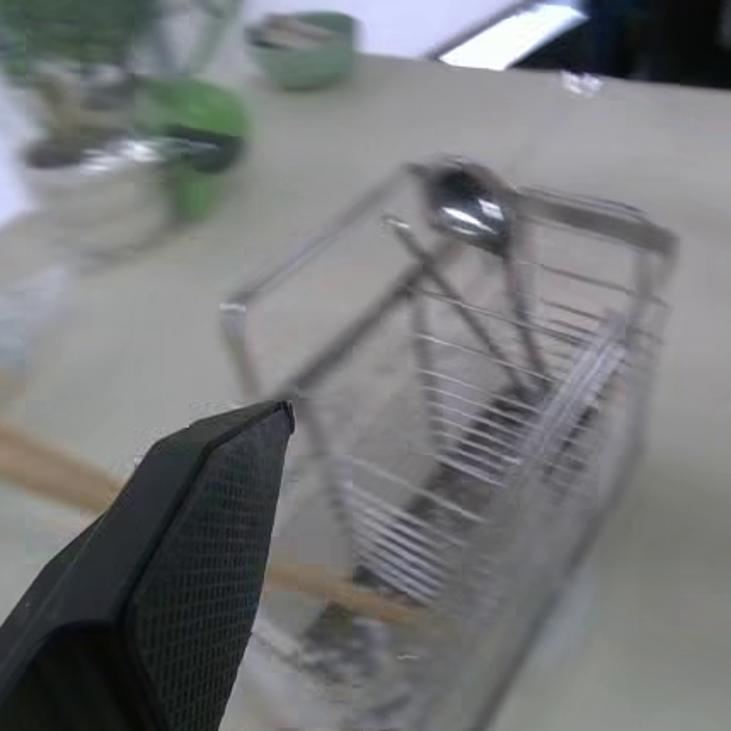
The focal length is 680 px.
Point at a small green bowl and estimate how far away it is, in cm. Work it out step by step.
Location: (304, 46)
Edges: (249, 51), (355, 51)
Span in the image = 355 - 249 = 106 px
Physical span ≈ 12.1 cm
Distance from the camera = focal length × physical span / span in the image = 680 × 12.1 / 106 = 77.6 cm
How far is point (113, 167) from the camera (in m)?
0.505
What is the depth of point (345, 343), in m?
0.236
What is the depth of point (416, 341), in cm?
27.6
